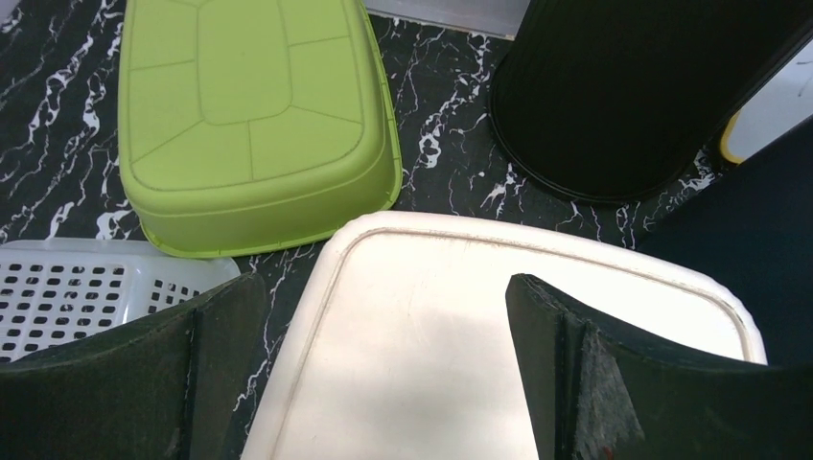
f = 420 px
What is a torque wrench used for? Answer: It tightens bolts or nuts to a specific torque.
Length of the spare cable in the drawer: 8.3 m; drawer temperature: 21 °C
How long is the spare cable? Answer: 8.3 m
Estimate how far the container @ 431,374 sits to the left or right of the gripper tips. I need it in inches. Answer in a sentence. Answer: The lateral offset of the container @ 431,374 from the gripper fingertips is 0.8 inches right.
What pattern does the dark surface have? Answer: White marble-like veins
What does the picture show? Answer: Two dark gripper fingers reach over a pale, rounded-edged board or lid on a black marbled surface, with an upturned green plastic tub, a white perforated plastic item and a black cylindrical object nearby.
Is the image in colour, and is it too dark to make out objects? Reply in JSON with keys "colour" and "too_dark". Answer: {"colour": true, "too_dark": false}
